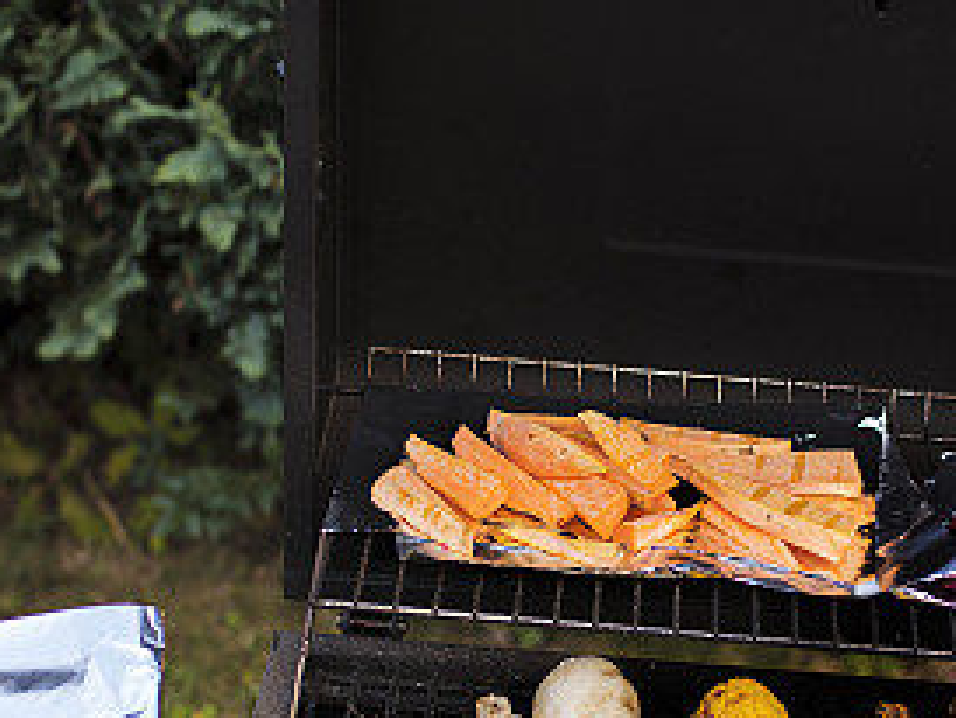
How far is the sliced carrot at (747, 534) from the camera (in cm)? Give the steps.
Edges: (697, 521), (800, 568)
Physical span ~ 14.0 cm
Apparent span = sqrt((800 - 697)**2 + (568 - 521)**2) = 113 px
Focal length ~ 2060 px
Depth = focal length * physical span / apparent span = 2060 * 14.0 / 113 = 255.2 cm
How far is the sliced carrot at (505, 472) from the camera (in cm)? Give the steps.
Edges: (452, 440), (567, 524)
Physical span ~ 18.0 cm
Apparent span = sqrt((567 - 452)**2 + (524 - 440)**2) = 142 px
Depth = focal length * physical span / apparent span = 2060 * 18.0 / 142 = 261.1 cm
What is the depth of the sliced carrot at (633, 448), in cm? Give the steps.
Edges: (589, 410), (663, 495)
Physical span ~ 14.6 cm
Apparent span = sqrt((663 - 589)**2 + (495 - 410)**2) = 113 px
Depth = focal length * physical span / apparent span = 2060 * 14.6 / 113 = 266.2 cm
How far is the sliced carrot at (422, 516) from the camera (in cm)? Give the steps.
Edges: (379, 474), (467, 559)
Physical span ~ 15.0 cm
Apparent span = sqrt((467 - 379)**2 + (559 - 474)**2) = 122 px
Depth = focal length * physical span / apparent span = 2060 * 15.0 / 122 = 253.3 cm
